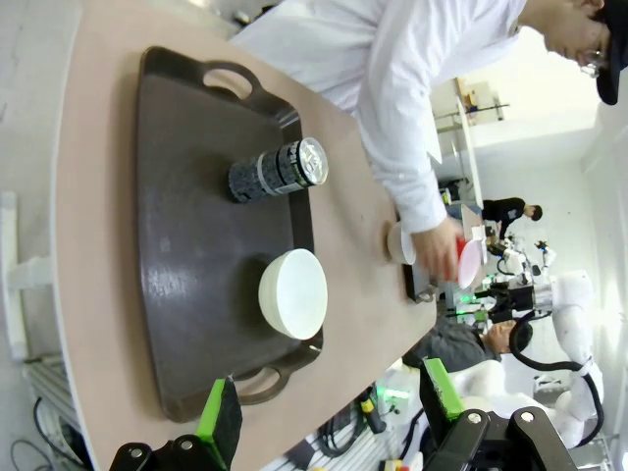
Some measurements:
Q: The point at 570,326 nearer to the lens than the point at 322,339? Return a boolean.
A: False
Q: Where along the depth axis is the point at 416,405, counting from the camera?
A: 1.055 m.
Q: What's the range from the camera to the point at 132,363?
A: 0.285 m.
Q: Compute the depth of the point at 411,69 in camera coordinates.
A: 0.501 m.
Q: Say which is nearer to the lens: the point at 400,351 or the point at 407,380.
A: The point at 400,351.
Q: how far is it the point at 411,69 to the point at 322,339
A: 0.438 m.
